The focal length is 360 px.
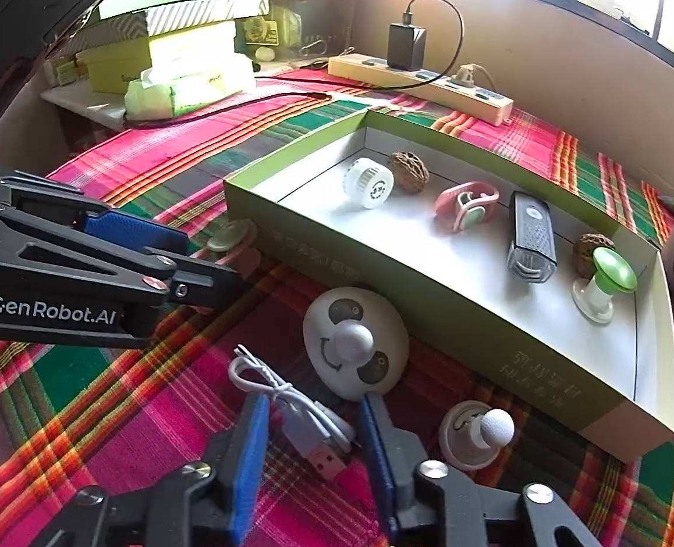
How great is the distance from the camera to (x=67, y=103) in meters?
0.492

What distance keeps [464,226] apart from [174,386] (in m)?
0.175

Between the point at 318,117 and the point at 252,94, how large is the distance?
0.111 m

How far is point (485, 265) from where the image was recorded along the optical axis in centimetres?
19.0

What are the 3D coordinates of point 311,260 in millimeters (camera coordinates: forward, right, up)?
(163, -11, 6)

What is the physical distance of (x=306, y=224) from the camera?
0.495ft

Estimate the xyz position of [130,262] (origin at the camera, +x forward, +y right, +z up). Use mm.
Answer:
(94, -61, 5)

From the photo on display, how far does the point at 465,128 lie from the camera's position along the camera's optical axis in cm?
34.5

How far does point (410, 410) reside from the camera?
13.0 cm

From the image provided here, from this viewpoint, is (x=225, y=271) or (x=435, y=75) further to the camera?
(x=435, y=75)

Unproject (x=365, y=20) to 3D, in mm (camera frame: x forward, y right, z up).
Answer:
(559, 64, 487)

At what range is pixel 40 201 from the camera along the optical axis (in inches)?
4.28

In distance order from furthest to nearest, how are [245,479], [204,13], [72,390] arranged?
[204,13]
[72,390]
[245,479]

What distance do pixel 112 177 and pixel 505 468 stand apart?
0.324 metres

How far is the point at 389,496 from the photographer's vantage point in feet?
0.217

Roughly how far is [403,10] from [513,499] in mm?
699

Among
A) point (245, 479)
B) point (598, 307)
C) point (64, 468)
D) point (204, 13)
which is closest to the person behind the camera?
point (245, 479)

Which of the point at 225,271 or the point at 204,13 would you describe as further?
the point at 204,13

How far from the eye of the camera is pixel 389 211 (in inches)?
8.54

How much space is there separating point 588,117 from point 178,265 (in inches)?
23.80

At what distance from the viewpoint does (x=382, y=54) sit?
23.21 inches
